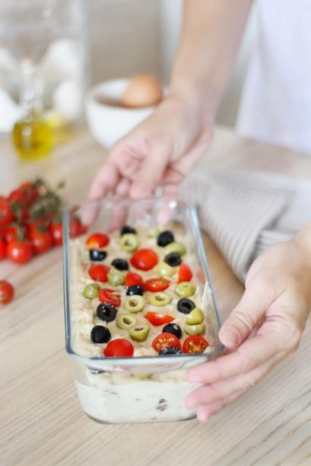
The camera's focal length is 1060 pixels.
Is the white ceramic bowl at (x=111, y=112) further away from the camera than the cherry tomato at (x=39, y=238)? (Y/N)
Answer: Y
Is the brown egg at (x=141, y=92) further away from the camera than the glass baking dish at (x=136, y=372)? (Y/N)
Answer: Y
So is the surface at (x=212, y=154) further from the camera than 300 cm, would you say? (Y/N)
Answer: N
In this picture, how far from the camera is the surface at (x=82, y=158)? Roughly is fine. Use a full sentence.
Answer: The surface at (x=82, y=158) sits 131 cm from the camera.
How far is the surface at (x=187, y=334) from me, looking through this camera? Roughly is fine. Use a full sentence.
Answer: The surface at (x=187, y=334) has a depth from the camera of 94 cm.
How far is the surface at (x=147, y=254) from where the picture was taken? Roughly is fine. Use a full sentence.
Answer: The surface at (x=147, y=254) sits 104 cm from the camera.
